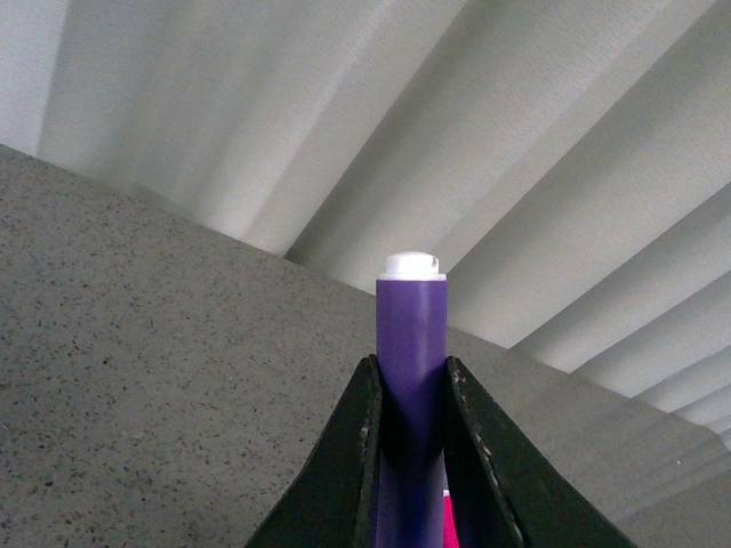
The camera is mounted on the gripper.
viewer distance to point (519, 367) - 0.553 m
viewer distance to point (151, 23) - 0.285 m
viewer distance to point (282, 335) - 0.339 m
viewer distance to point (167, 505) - 0.211 m
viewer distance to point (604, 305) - 0.557 m
